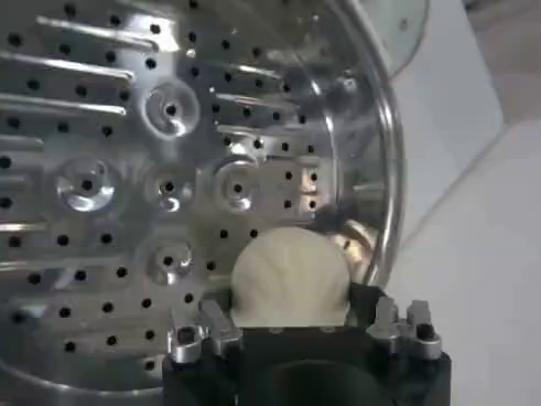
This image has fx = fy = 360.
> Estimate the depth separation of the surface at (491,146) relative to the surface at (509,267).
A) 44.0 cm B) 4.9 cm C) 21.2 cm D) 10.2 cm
C
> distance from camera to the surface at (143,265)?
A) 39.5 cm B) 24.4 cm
B
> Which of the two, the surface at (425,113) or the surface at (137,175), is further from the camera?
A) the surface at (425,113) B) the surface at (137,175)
A
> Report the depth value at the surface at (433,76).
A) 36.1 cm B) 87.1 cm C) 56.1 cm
C
